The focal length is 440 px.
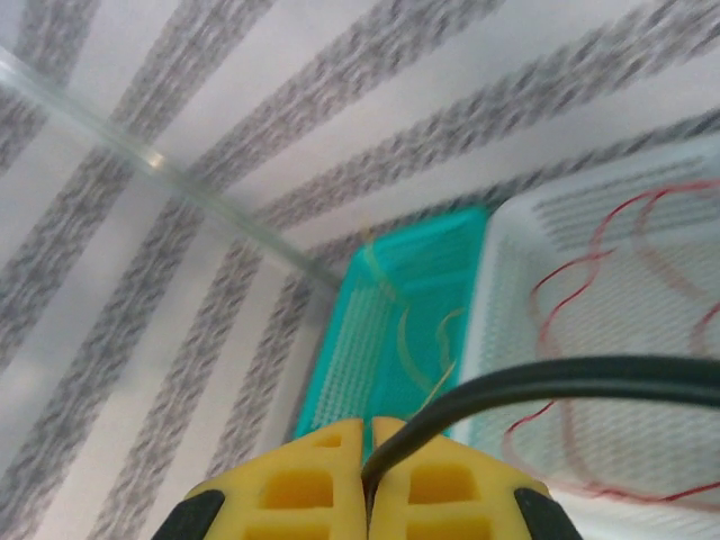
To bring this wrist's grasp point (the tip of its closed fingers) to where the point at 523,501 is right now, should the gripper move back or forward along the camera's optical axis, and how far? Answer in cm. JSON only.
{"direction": "back", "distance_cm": 3.3}

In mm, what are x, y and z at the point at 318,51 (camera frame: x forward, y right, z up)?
(482, -45, 245)

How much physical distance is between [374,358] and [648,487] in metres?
0.401

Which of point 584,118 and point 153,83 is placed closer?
point 584,118

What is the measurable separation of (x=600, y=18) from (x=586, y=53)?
0.032 m

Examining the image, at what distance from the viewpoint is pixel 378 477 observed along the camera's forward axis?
66mm

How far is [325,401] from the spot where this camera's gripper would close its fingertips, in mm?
572

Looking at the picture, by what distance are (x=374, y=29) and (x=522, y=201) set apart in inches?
10.10

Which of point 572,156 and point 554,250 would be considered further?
point 554,250

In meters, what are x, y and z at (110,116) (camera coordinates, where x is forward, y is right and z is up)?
(0.681, -0.387, 0.246)

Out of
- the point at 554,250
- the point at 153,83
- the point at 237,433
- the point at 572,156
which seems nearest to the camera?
the point at 572,156

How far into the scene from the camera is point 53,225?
25.37 inches

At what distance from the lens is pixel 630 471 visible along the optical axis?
15.73 inches

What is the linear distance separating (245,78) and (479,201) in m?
0.348

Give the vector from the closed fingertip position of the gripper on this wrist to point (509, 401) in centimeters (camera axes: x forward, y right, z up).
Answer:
(-4.2, 1.7, 2.1)

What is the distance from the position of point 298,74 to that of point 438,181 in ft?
0.751

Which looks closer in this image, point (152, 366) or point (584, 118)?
point (584, 118)

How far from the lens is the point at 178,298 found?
0.753 metres

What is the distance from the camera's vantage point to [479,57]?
1.429 ft

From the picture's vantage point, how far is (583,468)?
0.429 metres

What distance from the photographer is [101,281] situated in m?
0.678

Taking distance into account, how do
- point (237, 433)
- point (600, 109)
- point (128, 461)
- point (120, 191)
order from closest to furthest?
point (600, 109) < point (128, 461) < point (120, 191) < point (237, 433)

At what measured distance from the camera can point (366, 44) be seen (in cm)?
45.9

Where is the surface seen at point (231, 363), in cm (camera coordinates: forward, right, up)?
(80.1, -23.4, -16.2)

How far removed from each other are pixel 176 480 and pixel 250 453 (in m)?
0.134

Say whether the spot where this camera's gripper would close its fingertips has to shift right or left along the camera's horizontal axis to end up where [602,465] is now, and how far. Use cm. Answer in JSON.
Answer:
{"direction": "right", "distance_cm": 23.0}

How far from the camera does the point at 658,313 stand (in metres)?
0.450
